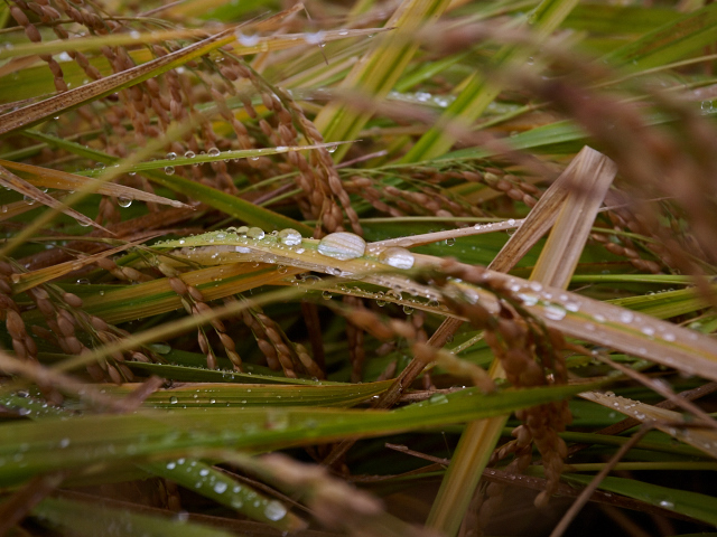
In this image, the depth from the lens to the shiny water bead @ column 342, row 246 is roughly 0.125 m.
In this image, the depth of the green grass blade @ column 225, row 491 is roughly 0.106 m.
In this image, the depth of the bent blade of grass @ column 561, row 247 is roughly 0.120 m.
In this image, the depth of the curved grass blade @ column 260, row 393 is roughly 0.122 m.
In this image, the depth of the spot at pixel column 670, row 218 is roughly 0.142 m.
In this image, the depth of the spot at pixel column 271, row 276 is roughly 0.132 m.
